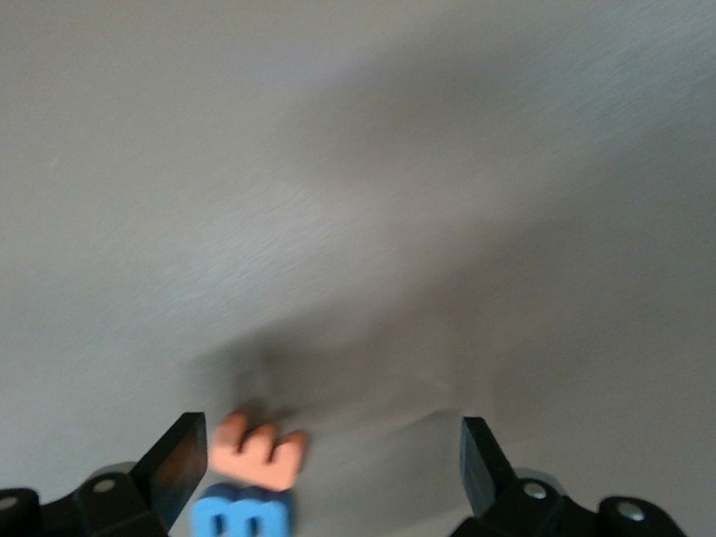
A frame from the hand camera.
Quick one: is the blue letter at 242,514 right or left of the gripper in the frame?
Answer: Left
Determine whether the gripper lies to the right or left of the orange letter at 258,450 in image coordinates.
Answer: Right
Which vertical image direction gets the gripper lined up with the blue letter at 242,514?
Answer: Down
